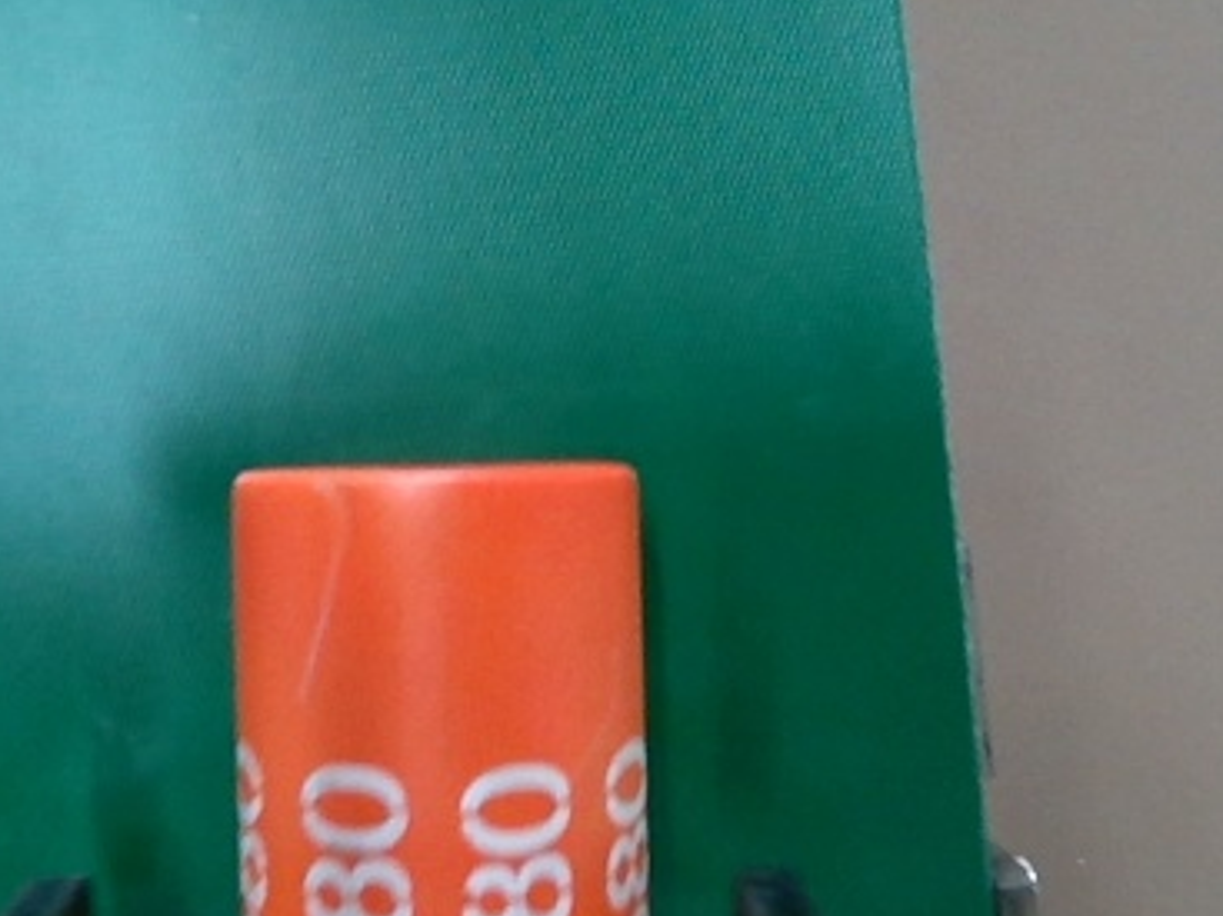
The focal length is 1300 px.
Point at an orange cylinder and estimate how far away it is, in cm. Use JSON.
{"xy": [441, 831], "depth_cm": 12.2}
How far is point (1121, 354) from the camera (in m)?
0.245
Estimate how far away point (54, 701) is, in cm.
16.5
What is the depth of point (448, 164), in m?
0.167
